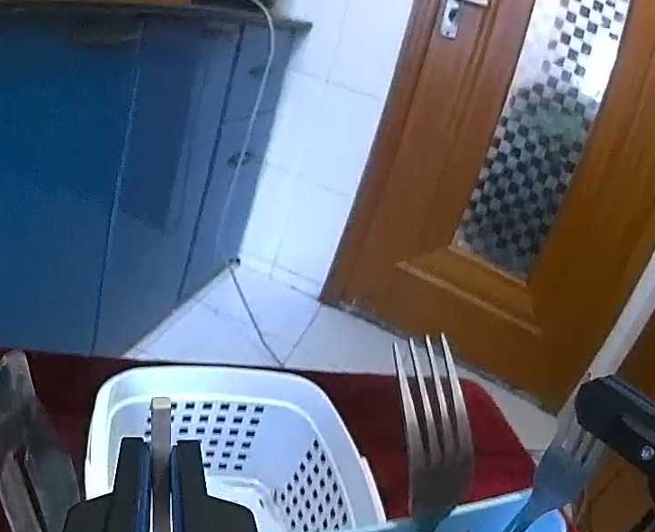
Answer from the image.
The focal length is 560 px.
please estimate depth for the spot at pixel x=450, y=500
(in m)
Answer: 0.174 m
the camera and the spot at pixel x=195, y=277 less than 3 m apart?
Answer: yes
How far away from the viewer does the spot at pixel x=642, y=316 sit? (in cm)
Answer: 141.1 cm
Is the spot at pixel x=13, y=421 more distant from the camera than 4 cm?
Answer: yes
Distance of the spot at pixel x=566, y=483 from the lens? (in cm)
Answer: 18.3 cm
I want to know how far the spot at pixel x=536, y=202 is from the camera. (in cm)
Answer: 148.8 cm
